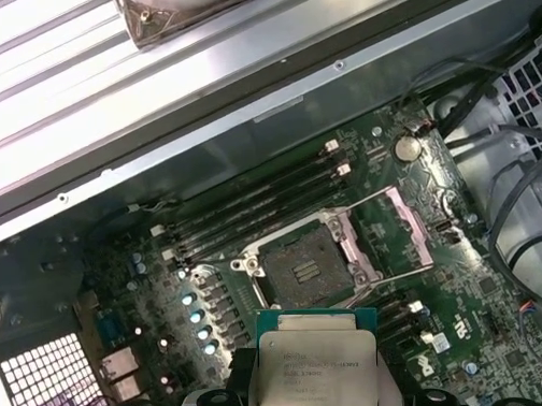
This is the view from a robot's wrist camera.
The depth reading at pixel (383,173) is 13.1 inches.
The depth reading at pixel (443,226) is 12.4 inches.
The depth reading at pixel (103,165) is 7.7 inches.
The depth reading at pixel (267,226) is 13.2 inches.
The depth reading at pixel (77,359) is 11.5 inches.
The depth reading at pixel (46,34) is 15.4 inches.
